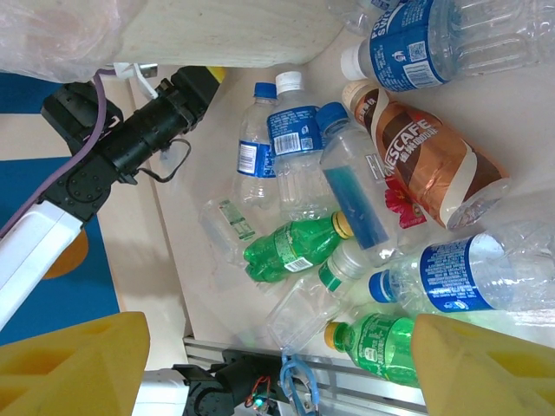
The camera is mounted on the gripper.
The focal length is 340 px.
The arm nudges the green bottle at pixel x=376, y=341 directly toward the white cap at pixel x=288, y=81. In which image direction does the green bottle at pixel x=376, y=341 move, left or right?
left

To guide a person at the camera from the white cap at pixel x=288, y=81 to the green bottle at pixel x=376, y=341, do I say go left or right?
right

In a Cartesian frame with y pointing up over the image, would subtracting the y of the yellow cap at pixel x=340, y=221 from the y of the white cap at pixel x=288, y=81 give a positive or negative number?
positive

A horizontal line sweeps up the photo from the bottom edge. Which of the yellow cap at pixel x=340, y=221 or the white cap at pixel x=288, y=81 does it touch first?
the yellow cap

